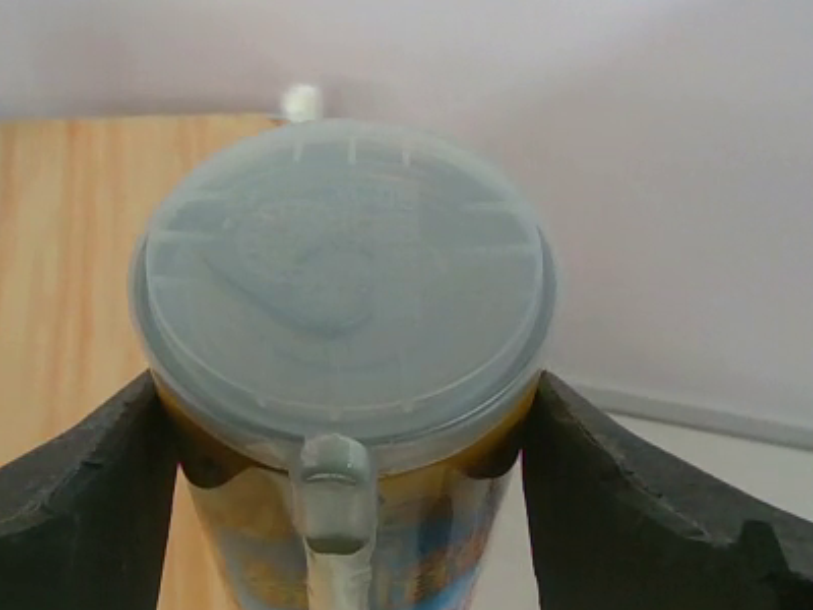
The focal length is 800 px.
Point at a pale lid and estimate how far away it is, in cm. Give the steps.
Position in the image: (344, 277)
Opposite edges: (134, 278), (551, 307)
Size in the image = √((551 - 134)² + (307 - 278)²) = 418 px
Actual size ≈ 6.1 cm
Distance = focal length · actual size / size in the image = 800 · 6.1 / 418 = 11.7 cm
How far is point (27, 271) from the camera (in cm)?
37.8
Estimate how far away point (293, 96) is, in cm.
46.9
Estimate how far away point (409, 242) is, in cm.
11.9
